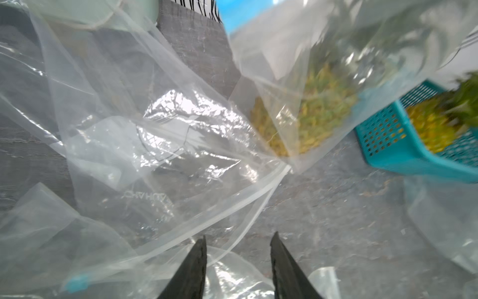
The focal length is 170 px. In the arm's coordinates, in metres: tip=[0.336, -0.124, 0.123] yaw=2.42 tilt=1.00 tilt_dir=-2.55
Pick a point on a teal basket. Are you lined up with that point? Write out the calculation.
Teal basket: pixel (394, 148)
Going straight down, the gripper lands at: (199, 245)
Gap right in the picture: about 0.330 m
Gap up in the picture: about 0.146 m
Picture right, in the arm's axes = (cos(yaw), sin(yaw)) = (cos(2.42), sin(2.42)) = (-0.751, 0.661)
Picture up, in the arm's axes = (-sin(yaw), cos(yaw)) = (-0.661, -0.751)
Move = gap right * picture right + gap up * picture up = 0.330 * (-0.751, 0.661) + 0.146 * (-0.661, -0.751) = (-0.344, 0.108) m
New position = tip + move = (0.336, -0.124) + (-0.344, 0.108) = (-0.008, -0.016) m
Length of the move = sqrt((-0.344)^2 + 0.108^2) = 0.361 m
Lined up (within 0.02 m)? 0.361 >= 0.02, so no
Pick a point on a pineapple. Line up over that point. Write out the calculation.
Pineapple: pixel (322, 117)
Going straight down, the gripper lands at: (199, 245)
Gap right in the picture: about 0.105 m
Gap up in the picture: about 0.118 m
Picture right, in the arm's axes = (cos(yaw), sin(yaw)) = (cos(2.42), sin(2.42)) = (-0.751, 0.661)
Picture up, in the arm's axes = (-sin(yaw), cos(yaw)) = (-0.661, -0.751)
Move = gap right * picture right + gap up * picture up = 0.105 * (-0.751, 0.661) + 0.118 * (-0.661, -0.751) = (-0.157, -0.019) m
New position = tip + move = (0.336, -0.124) + (-0.157, -0.019) = (0.179, -0.143) m
Length of the move = sqrt((-0.157)^2 + (-0.019)^2) = 0.158 m
Lined up before the move (within 0.02 m)? 0.158 >= 0.02, so no
